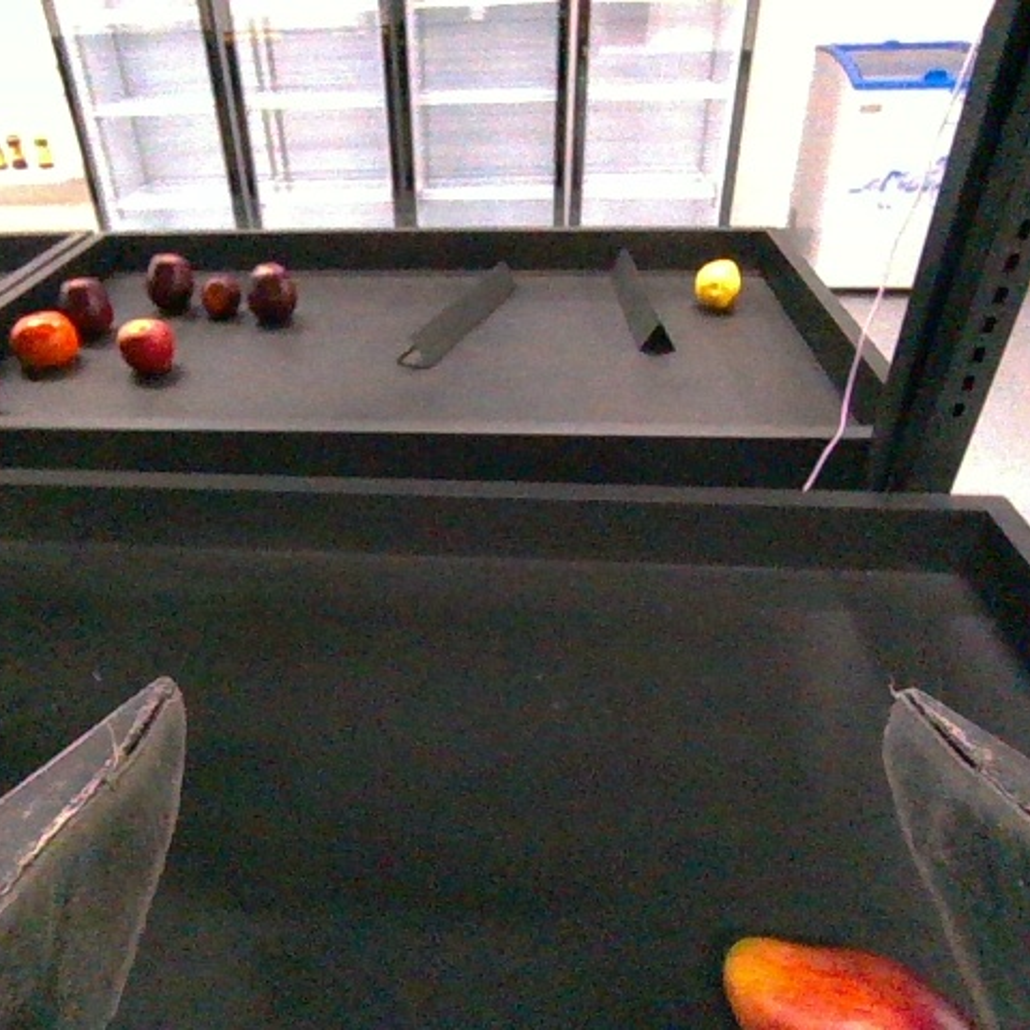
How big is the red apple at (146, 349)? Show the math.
Actual size: about 7.6 cm
Opposite edges: (146, 318), (146, 376)
Size in pixels = 376 - 318 = 58 px
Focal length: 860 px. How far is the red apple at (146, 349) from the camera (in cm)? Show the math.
Distance from the camera = focal length * actual size / size in pixels = 860 * 7.6 / 58 = 112.7 cm
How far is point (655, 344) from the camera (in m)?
1.199
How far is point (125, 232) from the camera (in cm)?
149.2
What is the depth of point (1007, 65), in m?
0.617
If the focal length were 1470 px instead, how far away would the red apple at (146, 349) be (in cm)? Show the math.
Distance from the camera = focal length * actual size / size in pixels = 1470 * 7.6 / 58 = 192.6 cm
